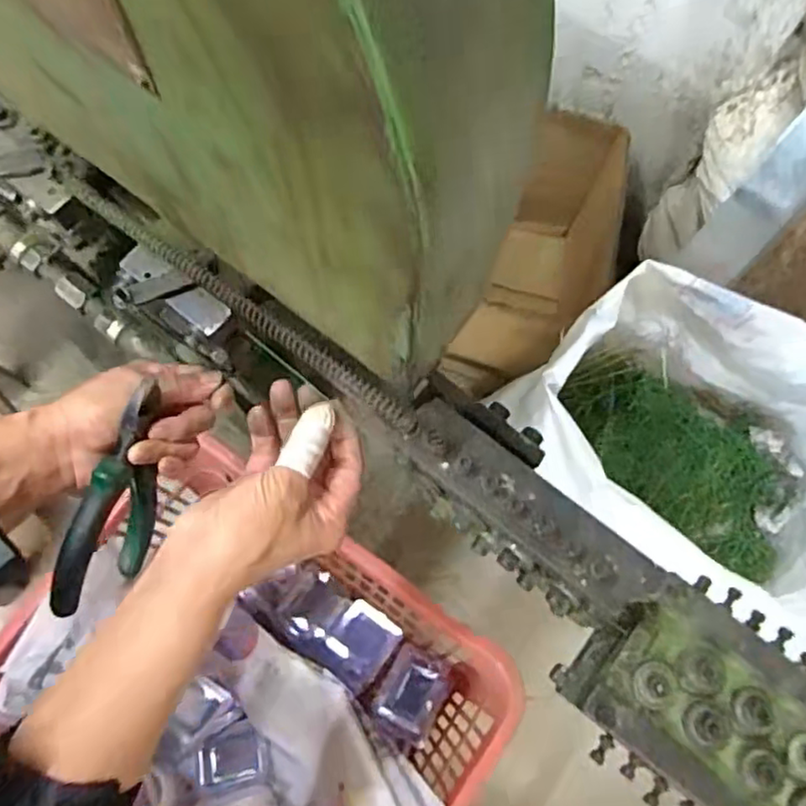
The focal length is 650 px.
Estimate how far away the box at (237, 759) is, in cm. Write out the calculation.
Opposite edges: (196, 759), (269, 759)
True span across the line of sight ≈ 8.0 cm
Span in pixels = 269 − 196 = 73 px
Distance = focal length × true span ÷ span in pixels = 650 × 8.0 ÷ 73 = 71.2 cm
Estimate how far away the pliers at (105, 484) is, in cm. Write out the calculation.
Opposite edges: (157, 382), (54, 615)
True span across the line of sight ≈ 16.6 cm
Span in pixels = √((157 − 54)² + (615 − 382)²) = 255 px
Distance = focal length × true span ÷ span in pixels = 650 × 16.6 ÷ 255 = 42.3 cm
